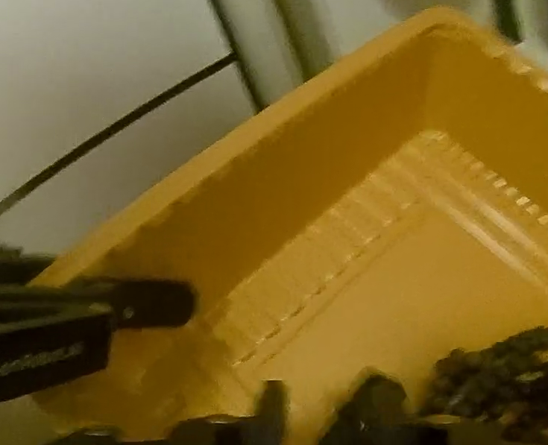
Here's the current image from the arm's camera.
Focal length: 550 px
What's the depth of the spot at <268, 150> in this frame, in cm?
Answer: 22.7 cm
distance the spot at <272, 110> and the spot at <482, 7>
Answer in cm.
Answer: 24.7 cm
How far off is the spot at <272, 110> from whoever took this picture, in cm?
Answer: 23.0 cm
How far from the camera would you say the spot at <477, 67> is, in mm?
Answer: 272 mm
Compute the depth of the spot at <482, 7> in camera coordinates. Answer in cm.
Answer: 38.1 cm
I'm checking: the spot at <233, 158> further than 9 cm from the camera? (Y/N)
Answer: Y
